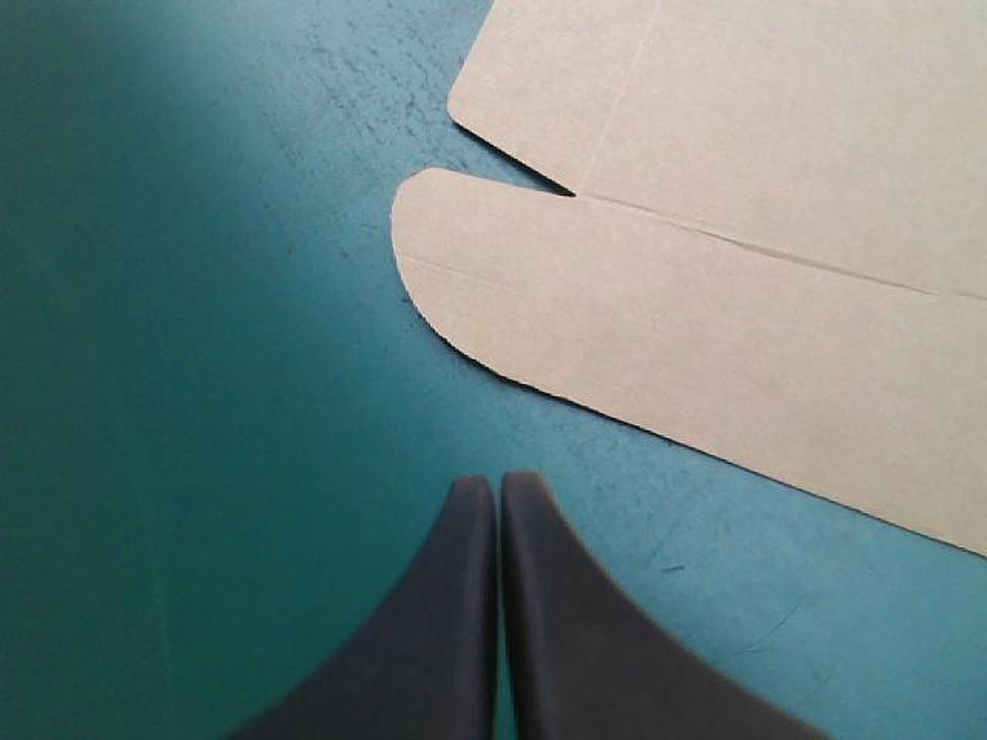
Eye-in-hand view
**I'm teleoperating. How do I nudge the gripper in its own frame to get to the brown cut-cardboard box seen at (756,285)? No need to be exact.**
Go 12cm to the right, 3cm down and 23cm forward.

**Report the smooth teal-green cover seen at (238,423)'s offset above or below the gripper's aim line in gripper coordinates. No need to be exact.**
The TCP, moving up or down in the gripper's frame to center on the smooth teal-green cover seen at (238,423), needs to go 11cm down.

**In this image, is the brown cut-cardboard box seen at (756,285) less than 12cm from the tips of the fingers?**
no

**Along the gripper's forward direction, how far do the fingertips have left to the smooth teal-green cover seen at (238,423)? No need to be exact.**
About 24cm along the axis.

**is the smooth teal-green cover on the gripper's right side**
no

